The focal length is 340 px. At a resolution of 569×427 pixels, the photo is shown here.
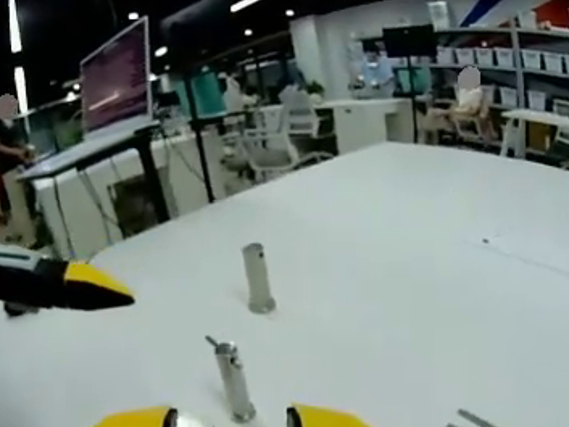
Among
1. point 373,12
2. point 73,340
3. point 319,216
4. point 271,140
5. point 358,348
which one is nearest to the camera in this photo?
point 358,348

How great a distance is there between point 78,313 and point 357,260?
0.334 m

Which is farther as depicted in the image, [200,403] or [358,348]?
[358,348]

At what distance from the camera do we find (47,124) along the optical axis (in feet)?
13.863

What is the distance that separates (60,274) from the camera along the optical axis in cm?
17.3

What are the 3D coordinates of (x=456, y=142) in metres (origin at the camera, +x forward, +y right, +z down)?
(3.947, 2.235, -0.953)

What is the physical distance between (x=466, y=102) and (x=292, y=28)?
3.686 m

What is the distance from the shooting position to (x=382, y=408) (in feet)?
0.637

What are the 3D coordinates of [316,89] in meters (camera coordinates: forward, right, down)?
(4.292, 0.466, -1.628)

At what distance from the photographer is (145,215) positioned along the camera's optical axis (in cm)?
230.8

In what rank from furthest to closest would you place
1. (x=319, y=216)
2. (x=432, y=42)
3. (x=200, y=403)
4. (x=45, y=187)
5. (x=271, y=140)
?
(x=432, y=42) → (x=271, y=140) → (x=45, y=187) → (x=319, y=216) → (x=200, y=403)

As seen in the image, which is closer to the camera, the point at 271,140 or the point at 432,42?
the point at 271,140

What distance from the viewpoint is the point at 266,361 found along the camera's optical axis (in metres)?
0.249

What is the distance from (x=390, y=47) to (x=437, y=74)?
1733 mm

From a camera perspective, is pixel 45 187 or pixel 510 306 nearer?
pixel 510 306

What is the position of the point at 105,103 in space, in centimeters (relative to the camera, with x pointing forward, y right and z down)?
(72.7, -42.1, -28.4)

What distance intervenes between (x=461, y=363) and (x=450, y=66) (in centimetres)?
549.7

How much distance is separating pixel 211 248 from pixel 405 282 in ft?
0.858

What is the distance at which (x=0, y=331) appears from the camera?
30.2 centimetres

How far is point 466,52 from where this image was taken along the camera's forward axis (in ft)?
13.852

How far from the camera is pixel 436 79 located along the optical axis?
188.59 inches

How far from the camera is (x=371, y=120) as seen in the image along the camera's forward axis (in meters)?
3.497

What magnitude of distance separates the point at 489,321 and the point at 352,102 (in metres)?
3.702
